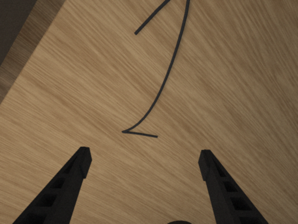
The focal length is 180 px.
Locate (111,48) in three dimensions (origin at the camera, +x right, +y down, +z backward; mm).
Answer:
(-55, -91, -253)

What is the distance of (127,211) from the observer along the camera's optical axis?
0.465 meters

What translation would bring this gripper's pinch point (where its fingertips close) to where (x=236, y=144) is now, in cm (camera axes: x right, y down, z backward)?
(17.5, 3.0, -20.5)

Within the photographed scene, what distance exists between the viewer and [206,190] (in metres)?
0.420

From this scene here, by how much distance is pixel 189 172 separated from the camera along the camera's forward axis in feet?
1.273

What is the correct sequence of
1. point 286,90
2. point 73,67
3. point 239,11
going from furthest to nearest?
point 286,90 > point 73,67 > point 239,11

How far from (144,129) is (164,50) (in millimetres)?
145

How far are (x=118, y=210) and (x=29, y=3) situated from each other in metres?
1.046

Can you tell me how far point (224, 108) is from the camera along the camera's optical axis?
305 mm

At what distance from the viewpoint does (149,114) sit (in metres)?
0.311

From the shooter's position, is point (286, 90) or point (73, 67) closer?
point (73, 67)

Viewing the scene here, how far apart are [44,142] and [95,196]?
0.614 feet

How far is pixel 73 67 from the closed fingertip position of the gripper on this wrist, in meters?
0.196

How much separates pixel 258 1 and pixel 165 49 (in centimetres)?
12.9

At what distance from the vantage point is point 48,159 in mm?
366

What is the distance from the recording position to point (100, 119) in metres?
0.316

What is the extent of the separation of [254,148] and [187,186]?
167 mm

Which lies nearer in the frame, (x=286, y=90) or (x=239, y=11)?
(x=239, y=11)

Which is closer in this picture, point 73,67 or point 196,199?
point 73,67

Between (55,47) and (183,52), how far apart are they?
183 mm

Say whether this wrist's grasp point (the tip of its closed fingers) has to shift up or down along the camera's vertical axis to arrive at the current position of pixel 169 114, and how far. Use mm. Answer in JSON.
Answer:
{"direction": "up", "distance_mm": 30}

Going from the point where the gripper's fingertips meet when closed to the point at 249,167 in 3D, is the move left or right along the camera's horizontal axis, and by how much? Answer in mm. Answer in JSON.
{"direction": "right", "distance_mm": 219}

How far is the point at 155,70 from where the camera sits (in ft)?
0.885

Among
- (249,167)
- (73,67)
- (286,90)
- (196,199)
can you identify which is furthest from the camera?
(196,199)

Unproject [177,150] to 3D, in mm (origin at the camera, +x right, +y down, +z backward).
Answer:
(57, 77, -355)

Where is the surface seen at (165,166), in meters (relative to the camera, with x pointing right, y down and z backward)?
(0.037, 0.118, -0.379)

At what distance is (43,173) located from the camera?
0.387 m
